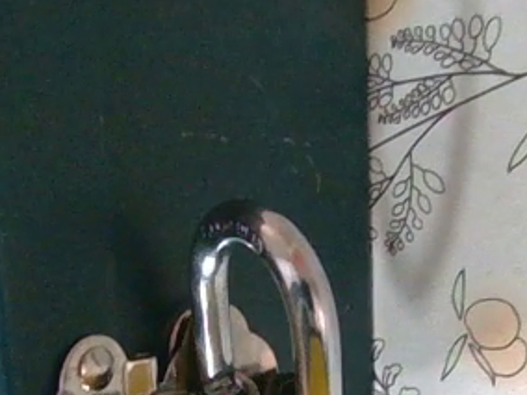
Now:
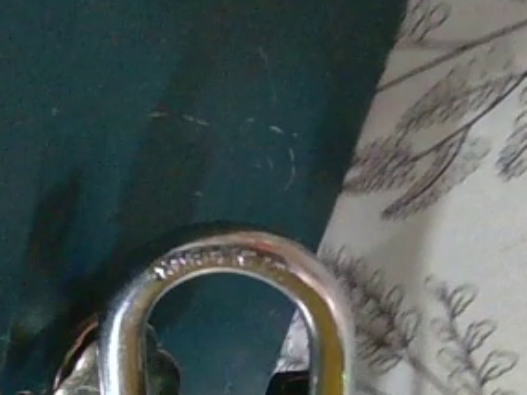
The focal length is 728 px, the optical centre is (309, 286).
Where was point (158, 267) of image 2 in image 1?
moved
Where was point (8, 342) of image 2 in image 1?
moved
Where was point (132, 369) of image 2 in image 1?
moved
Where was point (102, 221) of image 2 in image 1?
moved
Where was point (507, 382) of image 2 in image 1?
out of view
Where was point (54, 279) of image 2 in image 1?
moved
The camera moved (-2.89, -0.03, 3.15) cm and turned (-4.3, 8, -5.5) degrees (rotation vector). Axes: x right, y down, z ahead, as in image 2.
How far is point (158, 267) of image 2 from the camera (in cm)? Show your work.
In image 1: it moved, so can't triangulate
Depth by eye ≈ 8.0 cm
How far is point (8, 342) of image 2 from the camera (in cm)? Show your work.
In image 1: it moved, so can't triangulate
Depth by eye ≈ 7.7 cm
